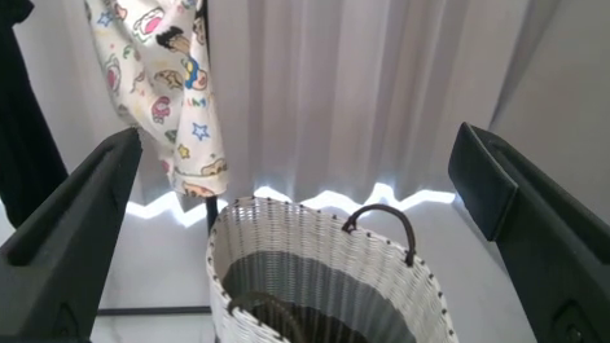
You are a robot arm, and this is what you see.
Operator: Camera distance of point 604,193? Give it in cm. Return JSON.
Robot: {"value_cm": 109}
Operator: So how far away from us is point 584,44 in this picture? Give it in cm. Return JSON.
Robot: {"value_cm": 115}
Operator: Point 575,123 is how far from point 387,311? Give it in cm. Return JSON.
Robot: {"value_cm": 76}
